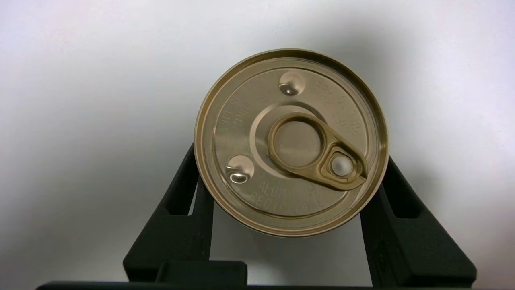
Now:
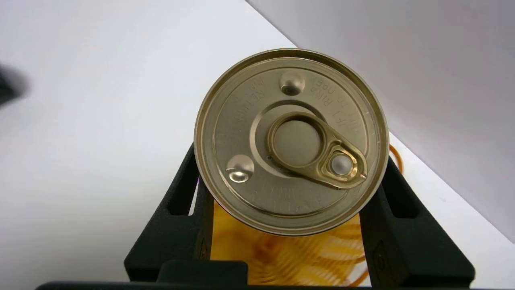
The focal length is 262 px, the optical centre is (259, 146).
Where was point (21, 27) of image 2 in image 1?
out of view
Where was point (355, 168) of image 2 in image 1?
moved
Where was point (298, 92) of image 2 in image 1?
moved
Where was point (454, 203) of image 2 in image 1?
out of view
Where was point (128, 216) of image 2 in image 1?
out of view
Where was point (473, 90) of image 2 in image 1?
out of view
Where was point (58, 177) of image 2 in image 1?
out of view
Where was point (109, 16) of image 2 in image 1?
out of view
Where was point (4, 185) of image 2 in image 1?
out of view
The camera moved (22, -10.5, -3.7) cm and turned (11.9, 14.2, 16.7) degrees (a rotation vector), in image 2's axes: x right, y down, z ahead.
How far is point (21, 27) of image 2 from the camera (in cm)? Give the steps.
Same point in image 1: out of view, so can't triangulate
Depth by eye ≈ 25.2 cm
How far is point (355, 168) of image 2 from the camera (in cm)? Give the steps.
Same point in image 1: it moved, so can't triangulate
Depth by eye ≈ 8.8 cm
